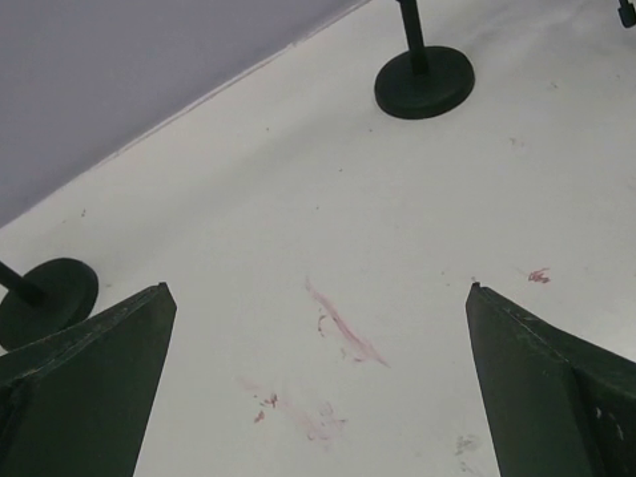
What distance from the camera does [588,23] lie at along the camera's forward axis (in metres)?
0.55

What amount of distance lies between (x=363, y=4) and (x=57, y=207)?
484 mm

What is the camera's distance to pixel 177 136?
66.3 cm

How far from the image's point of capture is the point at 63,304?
523mm

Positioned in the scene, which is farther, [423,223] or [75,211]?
[75,211]

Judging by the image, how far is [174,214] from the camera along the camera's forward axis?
575 millimetres

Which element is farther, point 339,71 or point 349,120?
point 339,71

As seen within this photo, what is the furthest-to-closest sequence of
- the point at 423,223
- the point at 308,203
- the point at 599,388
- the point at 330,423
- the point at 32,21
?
the point at 32,21, the point at 308,203, the point at 423,223, the point at 330,423, the point at 599,388

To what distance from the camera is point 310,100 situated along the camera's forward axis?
62.2cm

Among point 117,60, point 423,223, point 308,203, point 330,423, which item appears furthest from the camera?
point 117,60

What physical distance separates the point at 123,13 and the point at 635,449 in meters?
0.66

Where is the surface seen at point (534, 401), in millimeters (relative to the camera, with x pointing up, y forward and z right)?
(-32, 98, 42)

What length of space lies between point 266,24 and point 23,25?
11.19 inches

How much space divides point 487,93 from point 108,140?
1.537ft

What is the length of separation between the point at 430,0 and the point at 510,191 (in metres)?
0.35

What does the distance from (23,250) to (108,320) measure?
1.917ft

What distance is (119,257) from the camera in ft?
1.84

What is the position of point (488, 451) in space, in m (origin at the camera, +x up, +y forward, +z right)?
(-0.140, 0.338, 0.113)

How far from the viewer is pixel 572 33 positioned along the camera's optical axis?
0.55 metres

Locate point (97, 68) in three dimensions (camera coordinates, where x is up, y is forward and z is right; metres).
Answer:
(0.201, 0.620, -0.259)

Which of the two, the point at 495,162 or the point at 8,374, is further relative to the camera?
the point at 495,162

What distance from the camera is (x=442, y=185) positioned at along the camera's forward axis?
0.48 m

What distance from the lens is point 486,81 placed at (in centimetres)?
54.9
